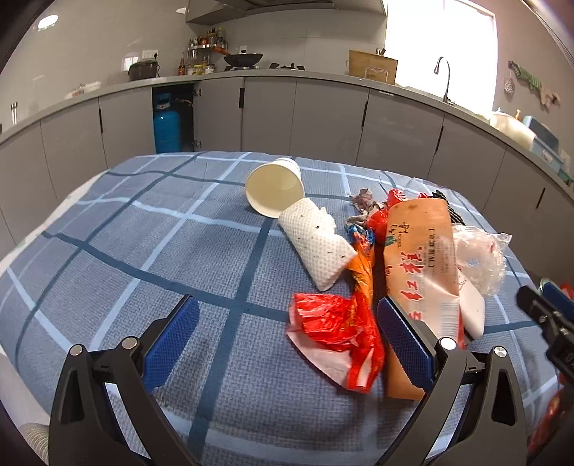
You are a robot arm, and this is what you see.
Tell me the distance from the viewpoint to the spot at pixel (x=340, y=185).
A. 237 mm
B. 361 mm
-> B. 361 mm
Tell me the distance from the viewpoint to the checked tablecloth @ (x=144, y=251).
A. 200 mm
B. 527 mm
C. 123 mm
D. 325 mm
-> A. 200 mm
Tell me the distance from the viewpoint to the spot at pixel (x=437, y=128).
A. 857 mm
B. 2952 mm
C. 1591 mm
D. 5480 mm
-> A. 857 mm
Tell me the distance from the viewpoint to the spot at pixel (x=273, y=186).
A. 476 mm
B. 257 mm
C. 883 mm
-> B. 257 mm
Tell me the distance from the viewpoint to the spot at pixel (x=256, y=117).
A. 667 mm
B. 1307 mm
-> B. 1307 mm
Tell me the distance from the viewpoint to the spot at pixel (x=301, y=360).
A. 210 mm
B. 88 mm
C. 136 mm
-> C. 136 mm
